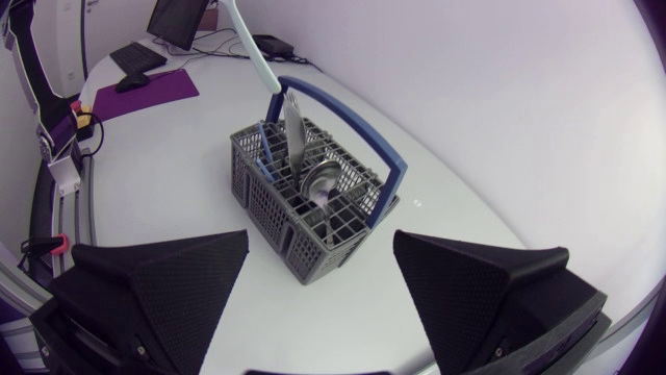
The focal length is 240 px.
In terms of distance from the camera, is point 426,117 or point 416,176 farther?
point 426,117

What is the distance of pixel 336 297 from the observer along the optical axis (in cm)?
31.3

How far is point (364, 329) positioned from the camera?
28.4cm

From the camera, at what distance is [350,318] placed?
29.3cm

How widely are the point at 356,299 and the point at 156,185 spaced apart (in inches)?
15.36

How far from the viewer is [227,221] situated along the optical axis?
35.4 centimetres

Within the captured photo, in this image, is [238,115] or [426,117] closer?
[238,115]

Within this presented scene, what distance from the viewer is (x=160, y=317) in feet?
0.135

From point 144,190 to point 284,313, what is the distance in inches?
12.52

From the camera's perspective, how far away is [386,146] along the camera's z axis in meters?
0.230

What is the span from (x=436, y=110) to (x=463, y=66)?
0.176 m

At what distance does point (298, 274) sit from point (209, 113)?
0.461m

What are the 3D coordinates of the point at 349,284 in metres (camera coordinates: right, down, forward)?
(0.039, 0.167, 0.334)

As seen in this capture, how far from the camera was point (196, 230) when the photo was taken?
1.059 feet

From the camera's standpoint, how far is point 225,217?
14.09 inches

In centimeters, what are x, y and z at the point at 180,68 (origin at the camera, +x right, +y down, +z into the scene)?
(-53.0, -39.8, 69.5)

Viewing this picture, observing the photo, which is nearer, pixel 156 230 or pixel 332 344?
pixel 332 344

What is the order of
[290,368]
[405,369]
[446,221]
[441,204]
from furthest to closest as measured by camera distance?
[441,204] > [446,221] > [405,369] > [290,368]

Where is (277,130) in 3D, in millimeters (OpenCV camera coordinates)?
(-71, -69, 354)

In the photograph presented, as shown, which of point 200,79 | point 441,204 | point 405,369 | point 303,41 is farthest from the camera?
point 303,41

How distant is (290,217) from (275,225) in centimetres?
6.4

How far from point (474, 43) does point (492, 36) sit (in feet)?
0.218

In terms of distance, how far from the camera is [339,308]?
0.987 feet
